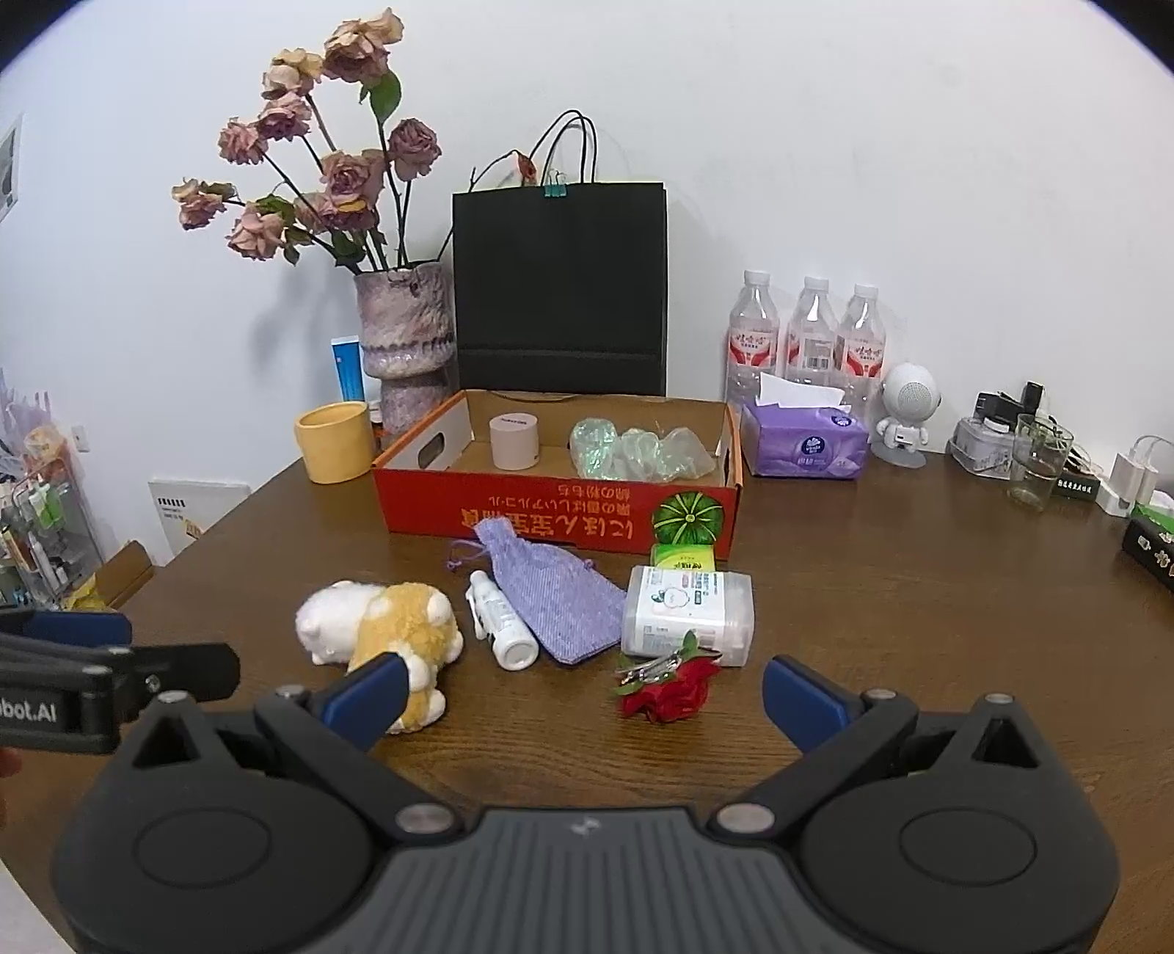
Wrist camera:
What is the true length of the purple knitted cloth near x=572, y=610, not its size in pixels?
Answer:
Judging from the image, the purple knitted cloth near x=572, y=610 is about 0.118 m long.
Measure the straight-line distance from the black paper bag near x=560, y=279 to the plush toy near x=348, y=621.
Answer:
The 3D distance between the black paper bag near x=560, y=279 and the plush toy near x=348, y=621 comes to 0.437 m.
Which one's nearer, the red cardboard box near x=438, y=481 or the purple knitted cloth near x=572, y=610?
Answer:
The red cardboard box near x=438, y=481 and the purple knitted cloth near x=572, y=610 differ in depth, and the closer of them is the purple knitted cloth.
